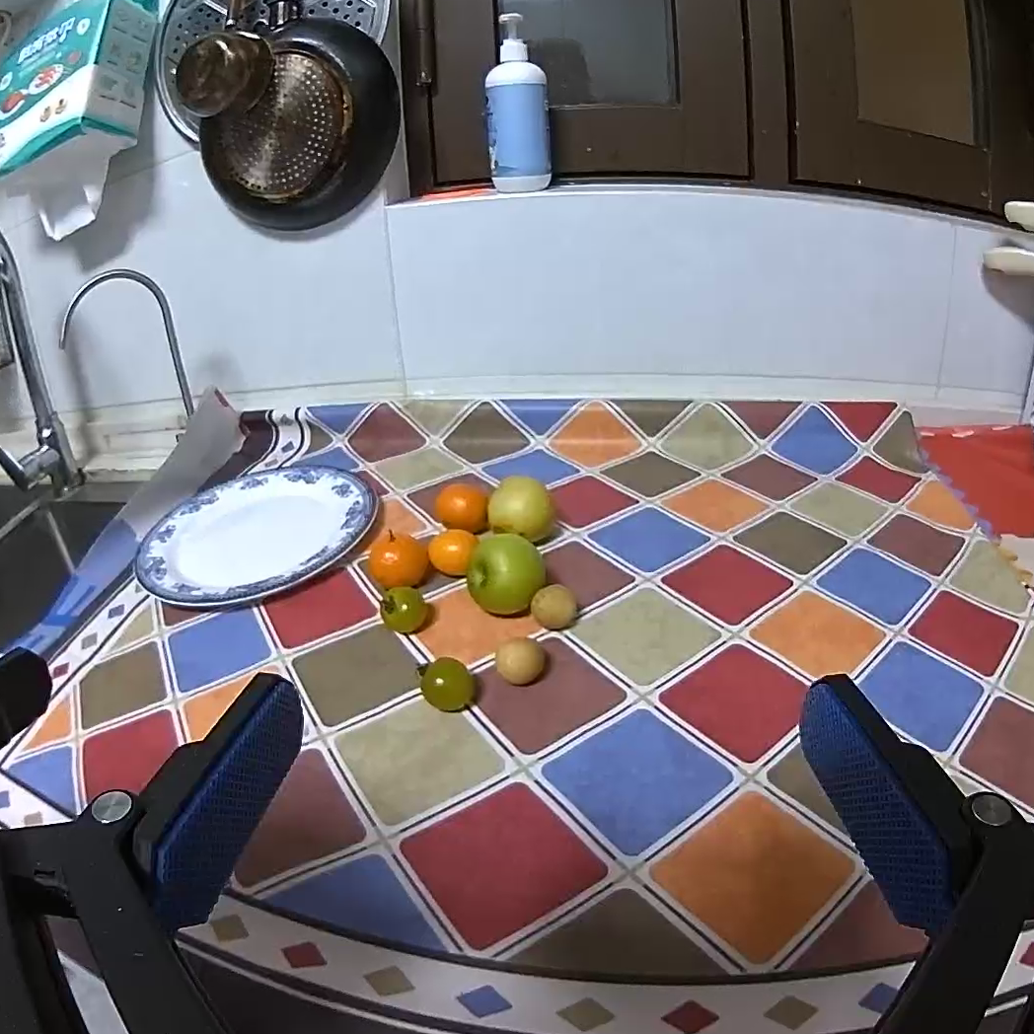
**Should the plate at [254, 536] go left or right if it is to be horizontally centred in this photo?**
right

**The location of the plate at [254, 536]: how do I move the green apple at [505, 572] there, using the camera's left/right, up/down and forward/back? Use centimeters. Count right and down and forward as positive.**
-22.5, -1.2, +11.4

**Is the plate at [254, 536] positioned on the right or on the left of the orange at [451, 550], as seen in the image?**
left

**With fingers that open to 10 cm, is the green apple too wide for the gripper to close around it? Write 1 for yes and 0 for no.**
0

